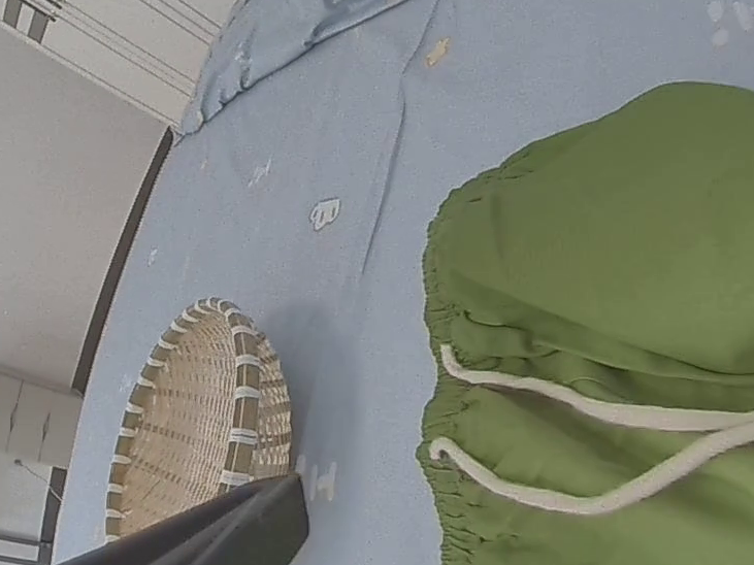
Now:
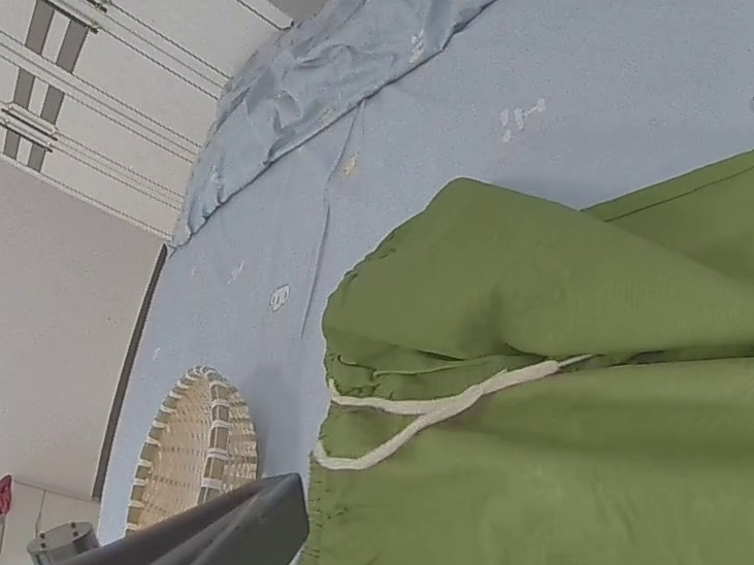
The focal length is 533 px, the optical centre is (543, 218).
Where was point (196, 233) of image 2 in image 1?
[210, 120]
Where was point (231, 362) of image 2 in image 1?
[254, 291]
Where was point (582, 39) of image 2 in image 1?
out of view
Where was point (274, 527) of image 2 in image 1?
on the gripper
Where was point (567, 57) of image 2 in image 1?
out of view
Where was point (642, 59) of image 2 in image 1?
out of view
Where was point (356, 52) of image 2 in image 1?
out of view
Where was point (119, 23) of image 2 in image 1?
out of view
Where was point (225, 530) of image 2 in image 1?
on the gripper
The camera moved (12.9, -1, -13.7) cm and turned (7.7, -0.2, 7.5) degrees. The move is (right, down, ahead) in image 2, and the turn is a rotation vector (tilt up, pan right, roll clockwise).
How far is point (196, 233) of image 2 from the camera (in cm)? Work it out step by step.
Same point in image 1: (210, 120)
Lens distortion: too large to triangulate
Estimated depth ≈ 108.8 cm
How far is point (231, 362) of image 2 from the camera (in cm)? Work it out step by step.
Same point in image 1: (254, 291)
Lens distortion: too large to triangulate
Estimated depth ≈ 64.7 cm
